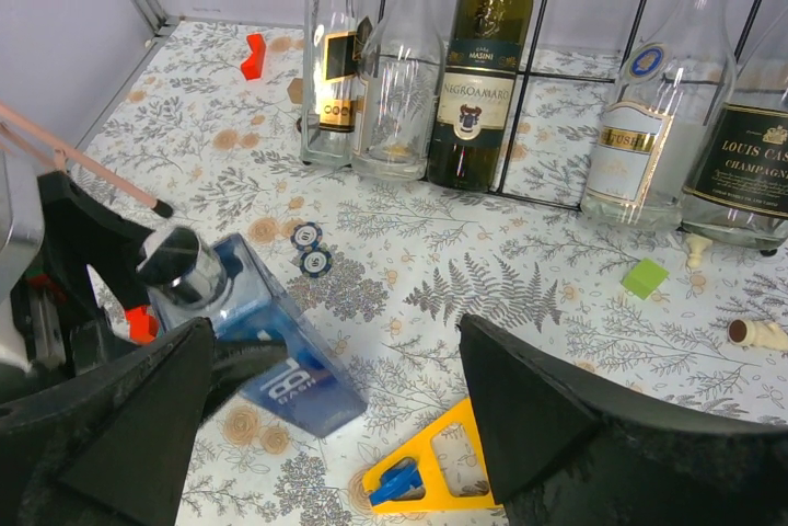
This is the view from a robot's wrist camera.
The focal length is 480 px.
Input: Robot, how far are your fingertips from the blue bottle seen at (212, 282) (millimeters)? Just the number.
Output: 99
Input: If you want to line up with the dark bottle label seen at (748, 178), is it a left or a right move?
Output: right
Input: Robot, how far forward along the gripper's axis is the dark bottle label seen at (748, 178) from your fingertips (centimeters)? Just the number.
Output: 22.7
